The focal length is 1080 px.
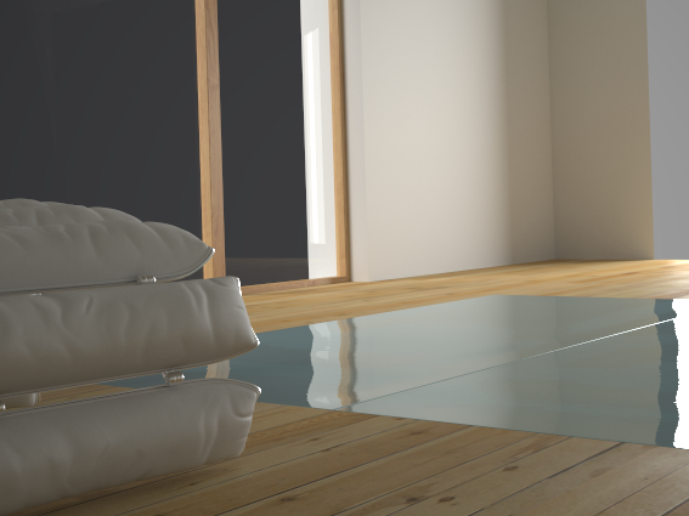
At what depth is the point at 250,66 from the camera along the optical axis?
5.36m

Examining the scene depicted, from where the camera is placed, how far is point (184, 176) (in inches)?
198

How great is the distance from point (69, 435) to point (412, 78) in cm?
489

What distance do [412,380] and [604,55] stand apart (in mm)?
5174

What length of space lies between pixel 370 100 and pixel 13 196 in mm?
2171

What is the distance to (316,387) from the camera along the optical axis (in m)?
2.45

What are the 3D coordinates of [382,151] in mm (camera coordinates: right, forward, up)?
(209, 5936, 592)

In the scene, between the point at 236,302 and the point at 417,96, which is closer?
the point at 236,302

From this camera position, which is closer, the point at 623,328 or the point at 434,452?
the point at 434,452

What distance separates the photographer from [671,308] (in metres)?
3.85

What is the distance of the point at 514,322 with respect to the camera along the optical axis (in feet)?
11.9

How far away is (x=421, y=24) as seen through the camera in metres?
6.22

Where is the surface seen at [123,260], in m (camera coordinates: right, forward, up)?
(-0.34, 1.68, 0.00)

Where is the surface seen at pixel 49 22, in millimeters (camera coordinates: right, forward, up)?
(-1205, 4463, 967)

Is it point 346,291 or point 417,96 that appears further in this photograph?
point 417,96

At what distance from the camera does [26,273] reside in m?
1.57

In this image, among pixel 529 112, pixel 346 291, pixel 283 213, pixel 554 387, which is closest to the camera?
pixel 554 387

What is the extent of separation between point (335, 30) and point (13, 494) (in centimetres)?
470

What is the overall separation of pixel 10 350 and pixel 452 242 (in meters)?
5.18

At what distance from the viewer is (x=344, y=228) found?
19.3ft

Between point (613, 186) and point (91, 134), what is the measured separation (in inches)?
151

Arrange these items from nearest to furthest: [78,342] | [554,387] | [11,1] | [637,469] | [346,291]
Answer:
[78,342]
[637,469]
[554,387]
[11,1]
[346,291]

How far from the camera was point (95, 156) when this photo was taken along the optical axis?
4647mm
